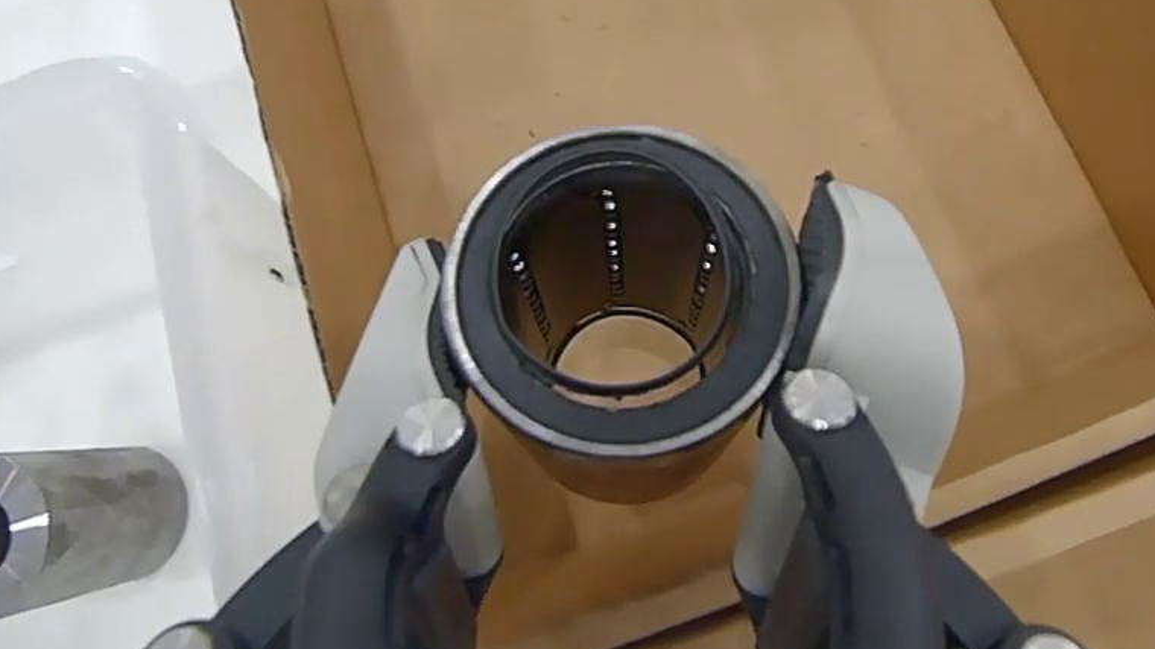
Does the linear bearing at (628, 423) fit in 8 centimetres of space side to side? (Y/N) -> Y.
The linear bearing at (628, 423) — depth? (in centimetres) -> Estimated at 9.7 centimetres.
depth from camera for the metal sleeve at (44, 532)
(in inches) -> 6.1 inches or so.
